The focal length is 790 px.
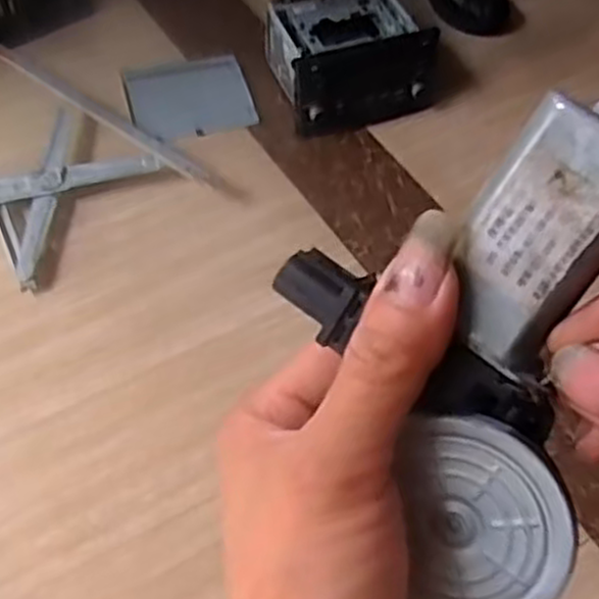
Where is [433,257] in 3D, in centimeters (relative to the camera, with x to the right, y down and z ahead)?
(3.4, -1.1, 20.0)

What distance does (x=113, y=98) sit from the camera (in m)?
1.171

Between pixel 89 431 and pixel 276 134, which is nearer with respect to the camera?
pixel 89 431

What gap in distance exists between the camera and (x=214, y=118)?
1.165 m

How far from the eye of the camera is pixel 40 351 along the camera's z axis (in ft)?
3.058

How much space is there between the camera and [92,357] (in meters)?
0.929

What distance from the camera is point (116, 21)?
4.254 ft

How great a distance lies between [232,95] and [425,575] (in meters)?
1.046

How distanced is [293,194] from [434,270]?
0.888 m

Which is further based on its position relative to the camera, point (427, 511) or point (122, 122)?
point (122, 122)

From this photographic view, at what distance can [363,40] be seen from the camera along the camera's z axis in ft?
3.675

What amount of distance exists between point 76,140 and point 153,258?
244 millimetres

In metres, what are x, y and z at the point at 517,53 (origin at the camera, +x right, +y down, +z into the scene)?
(0.341, -0.383, 1.247)

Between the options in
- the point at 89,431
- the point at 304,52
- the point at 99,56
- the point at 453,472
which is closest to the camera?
the point at 453,472

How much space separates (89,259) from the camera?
1008mm

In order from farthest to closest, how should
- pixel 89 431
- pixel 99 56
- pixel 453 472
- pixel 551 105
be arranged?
1. pixel 99 56
2. pixel 89 431
3. pixel 453 472
4. pixel 551 105

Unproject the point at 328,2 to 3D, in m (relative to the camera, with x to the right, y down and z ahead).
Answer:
(0.041, -0.431, 1.158)

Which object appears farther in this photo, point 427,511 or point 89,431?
point 89,431

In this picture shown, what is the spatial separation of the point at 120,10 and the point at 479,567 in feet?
4.186

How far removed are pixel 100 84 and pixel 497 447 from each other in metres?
1.096

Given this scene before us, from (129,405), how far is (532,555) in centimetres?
73.4

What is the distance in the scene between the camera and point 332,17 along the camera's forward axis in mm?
1137

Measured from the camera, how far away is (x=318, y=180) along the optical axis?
3.584 feet
